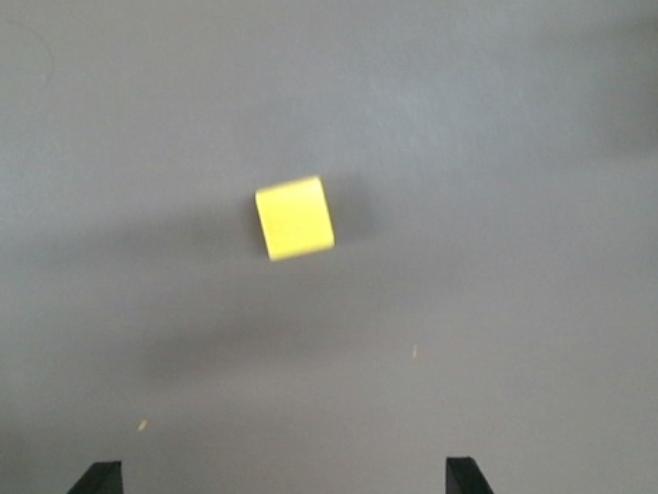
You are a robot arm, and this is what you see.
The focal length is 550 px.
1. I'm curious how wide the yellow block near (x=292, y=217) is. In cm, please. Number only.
5.4
